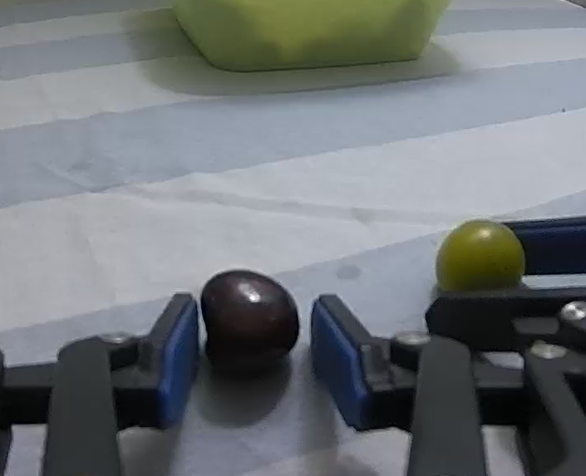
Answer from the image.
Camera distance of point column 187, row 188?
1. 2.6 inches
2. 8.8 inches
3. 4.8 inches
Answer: 2
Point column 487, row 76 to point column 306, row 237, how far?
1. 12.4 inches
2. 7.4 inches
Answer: 2
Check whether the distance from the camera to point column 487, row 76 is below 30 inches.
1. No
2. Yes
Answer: 2
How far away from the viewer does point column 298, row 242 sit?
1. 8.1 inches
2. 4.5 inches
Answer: 1
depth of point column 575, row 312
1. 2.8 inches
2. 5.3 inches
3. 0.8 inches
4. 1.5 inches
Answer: 2
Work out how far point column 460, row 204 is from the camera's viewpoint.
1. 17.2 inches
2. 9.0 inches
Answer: 2
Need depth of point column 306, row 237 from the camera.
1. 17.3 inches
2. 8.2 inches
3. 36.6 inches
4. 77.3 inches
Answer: 2
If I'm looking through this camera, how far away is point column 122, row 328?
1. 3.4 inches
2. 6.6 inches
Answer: 2
